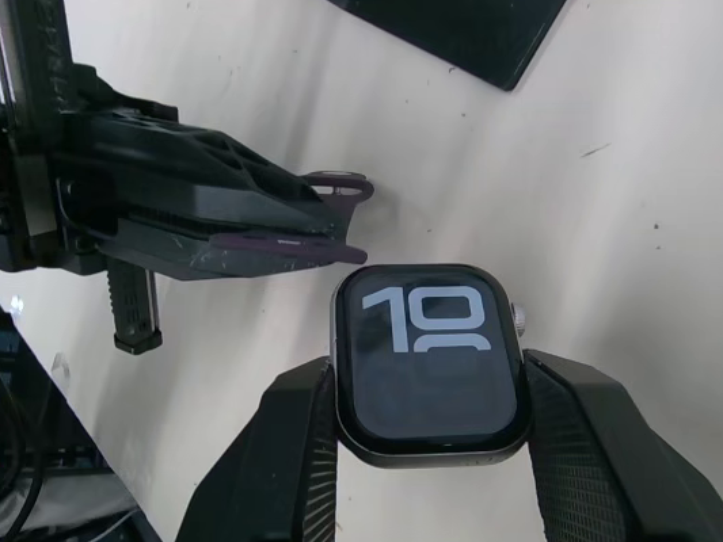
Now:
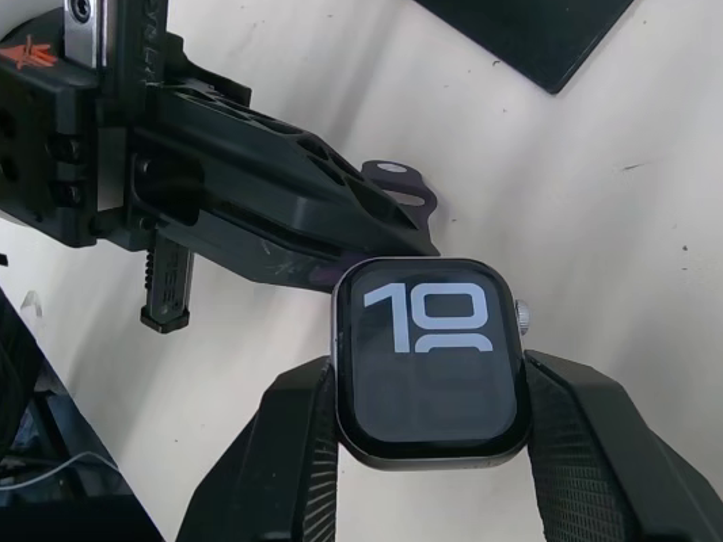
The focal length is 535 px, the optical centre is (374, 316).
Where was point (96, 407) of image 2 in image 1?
[118, 452]
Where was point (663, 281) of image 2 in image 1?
[633, 259]
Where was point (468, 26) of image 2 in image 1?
[421, 38]
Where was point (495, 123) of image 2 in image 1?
[456, 128]
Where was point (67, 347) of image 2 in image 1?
[89, 399]
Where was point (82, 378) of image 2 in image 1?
[103, 426]
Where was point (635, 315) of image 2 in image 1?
[609, 297]
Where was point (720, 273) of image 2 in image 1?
[688, 244]
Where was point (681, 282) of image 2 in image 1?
[650, 258]
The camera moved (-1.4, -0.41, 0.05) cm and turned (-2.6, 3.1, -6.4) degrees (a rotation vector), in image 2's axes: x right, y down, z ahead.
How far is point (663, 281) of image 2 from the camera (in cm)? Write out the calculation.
Same point in image 1: (633, 259)
Lens distortion: small
With the camera's turn undone = (633, 259) rotated by (2.6, -3.1, 6.4) degrees = (605, 263)
Disparity in x = 605 − 663 = -58 px
Pixels from centre = 605 − 374 = 231 px
Depth = (focal length × move right − pixels from centre × move ahead) / disparity = (535 × (-1.4) − 231 × 0.05) / (-58) = (-749 − 11.55) / (-58) = -760.55 / (-58) = 13.1 cm
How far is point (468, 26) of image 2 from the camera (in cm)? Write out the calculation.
Same point in image 1: (421, 38)
Lens distortion: small
With the camera's turn undone = (421, 38) rotated by (2.6, -3.1, 6.4) degrees = (425, 13)
Disparity in x = 425 − 468 = -43 px
Pixels from centre = 425 − 374 = 51 px
Depth = (focal length × move right − pixels from centre × move ahead) / disparity = (535 × (-1.4) − 51 × 0.05) / (-43) = (-749 − 2.55) / (-43) = -751.55 / (-43) = 17.5 cm
